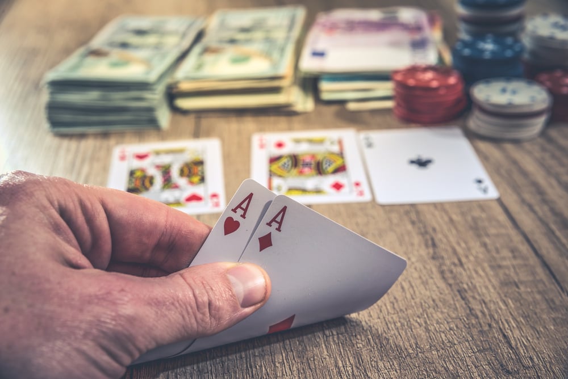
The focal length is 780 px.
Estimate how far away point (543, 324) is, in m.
0.297
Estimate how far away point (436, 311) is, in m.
0.303
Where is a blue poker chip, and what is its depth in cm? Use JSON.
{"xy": [489, 47], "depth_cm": 43.3}
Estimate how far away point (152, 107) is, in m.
0.422
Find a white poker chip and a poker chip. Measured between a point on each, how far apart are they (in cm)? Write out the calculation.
White poker chip: at (510, 95), depth ≈ 40.1 cm
Poker chip: at (508, 109), depth ≈ 39.4 cm
Gap across the image ≈ 0.8 cm
Depth gap = 40.1 - 39.4 = 0.7 cm
Total distance = √(gap across the image² + depth gap²) = √(0.8² + 0.7²) = 1.1 cm
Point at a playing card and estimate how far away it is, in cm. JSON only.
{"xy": [309, 272], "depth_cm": 28.8}
